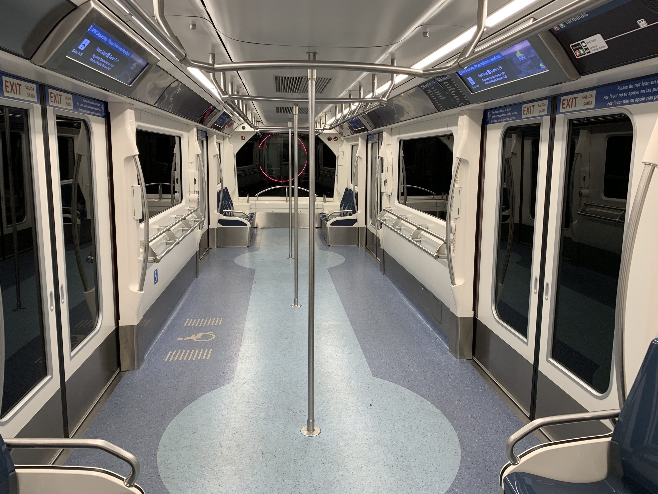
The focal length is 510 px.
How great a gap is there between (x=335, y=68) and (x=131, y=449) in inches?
107

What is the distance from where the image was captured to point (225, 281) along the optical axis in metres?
7.72

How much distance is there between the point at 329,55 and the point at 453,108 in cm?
150

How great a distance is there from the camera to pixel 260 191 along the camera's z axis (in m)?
14.2

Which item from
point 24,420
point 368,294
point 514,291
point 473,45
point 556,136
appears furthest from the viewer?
point 368,294

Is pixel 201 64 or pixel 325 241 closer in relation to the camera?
pixel 201 64

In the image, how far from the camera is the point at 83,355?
12.5 ft

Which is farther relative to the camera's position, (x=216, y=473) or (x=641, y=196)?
(x=216, y=473)

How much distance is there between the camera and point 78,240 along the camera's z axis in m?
3.86

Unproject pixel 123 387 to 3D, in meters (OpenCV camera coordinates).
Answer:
(-1.73, 1.18, 4.25)

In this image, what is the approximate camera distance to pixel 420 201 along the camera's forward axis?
8047 millimetres

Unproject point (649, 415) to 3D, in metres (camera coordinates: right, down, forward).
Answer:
(1.34, 0.70, 2.11)

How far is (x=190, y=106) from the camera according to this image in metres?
6.38

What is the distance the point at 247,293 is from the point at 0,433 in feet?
15.0

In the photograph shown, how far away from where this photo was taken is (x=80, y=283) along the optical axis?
4.02m

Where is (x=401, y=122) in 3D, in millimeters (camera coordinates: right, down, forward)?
(994, -1697, 6910)

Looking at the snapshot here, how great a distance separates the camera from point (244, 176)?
14.4m

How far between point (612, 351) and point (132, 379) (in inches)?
146

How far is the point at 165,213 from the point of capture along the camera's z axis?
6855 millimetres

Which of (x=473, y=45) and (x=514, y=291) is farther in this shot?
(x=514, y=291)

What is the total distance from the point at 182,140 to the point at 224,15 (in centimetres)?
518

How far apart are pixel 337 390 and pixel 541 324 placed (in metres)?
1.69

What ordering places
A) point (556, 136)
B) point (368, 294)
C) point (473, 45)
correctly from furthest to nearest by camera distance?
point (368, 294)
point (556, 136)
point (473, 45)
